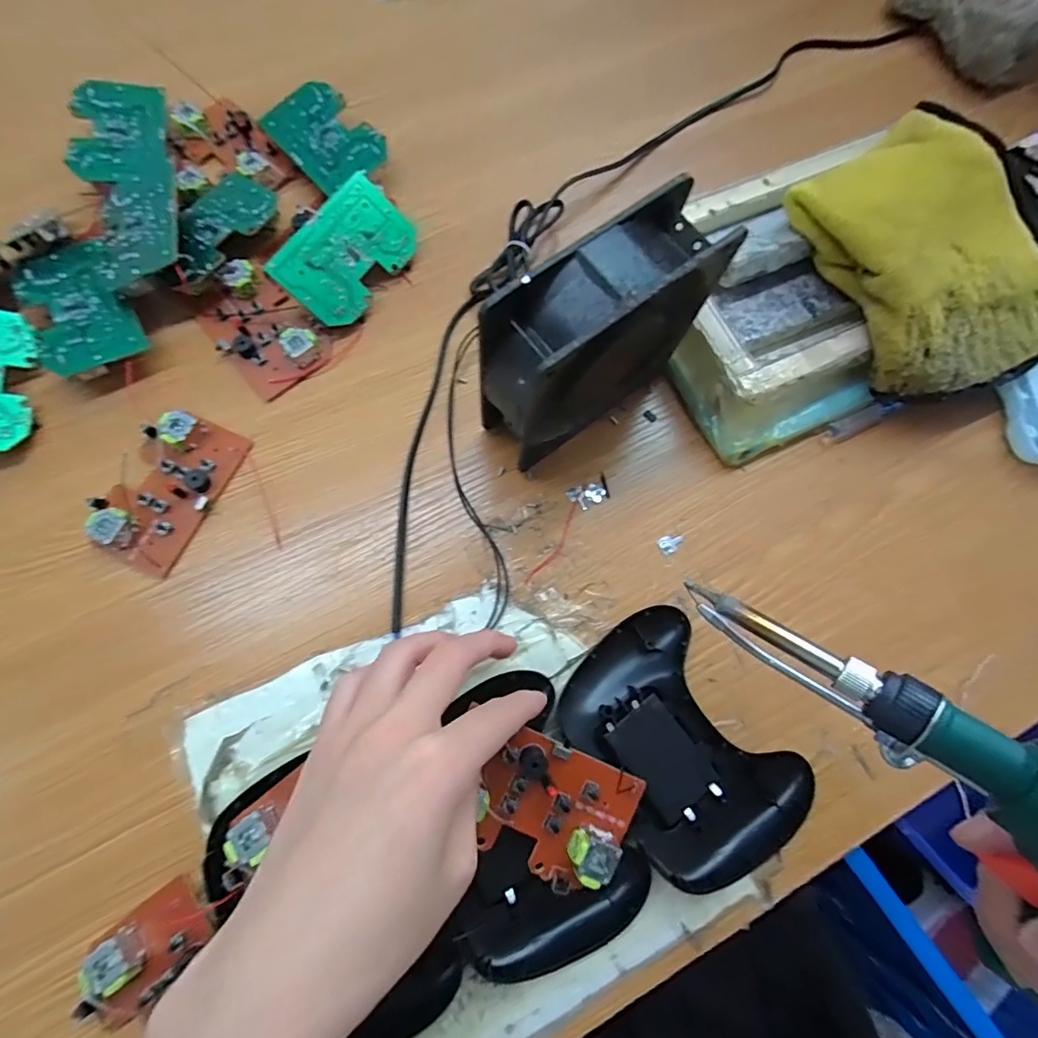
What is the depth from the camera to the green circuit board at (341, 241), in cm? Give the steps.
Edges: (396, 206), (300, 305)
Actual size across the line of sight ≈ 8.7 cm
Size in the image = √((396 - 300)² + (305 - 206)²) = 138 px
Focal length ≈ 510 px
Distance from the camera = focal length · actual size / size in the image = 510 · 8.7 / 138 = 32.2 cm
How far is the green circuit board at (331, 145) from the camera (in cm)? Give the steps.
Edges: (291, 93), (371, 174)
Actual size across the line of sight ≈ 7.9 cm
Size in the image = √((371 - 291)² + (174 - 93)²) = 114 px
Distance from the camera = focal length · actual size / size in the image = 510 · 7.9 / 114 = 35.3 cm
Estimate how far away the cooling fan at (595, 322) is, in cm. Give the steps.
Edges: (482, 414), (745, 228)
Actual size across the line of sight ≈ 16.6 cm
Size in the image = √((745 - 482)² + (414 - 228)²) = 322 px
Distance from the camera = focal length · actual size / size in the image = 510 · 16.6 / 322 = 26.3 cm
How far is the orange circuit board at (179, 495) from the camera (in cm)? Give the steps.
Edges: (210, 421), (119, 558)
Actual size across the line of sight ≈ 9.3 cm
Size in the image = √((210 - 119)² + (558 - 421)²) = 164 px
Distance from the camera = focal length · actual size / size in the image = 510 · 9.3 / 164 = 28.9 cm
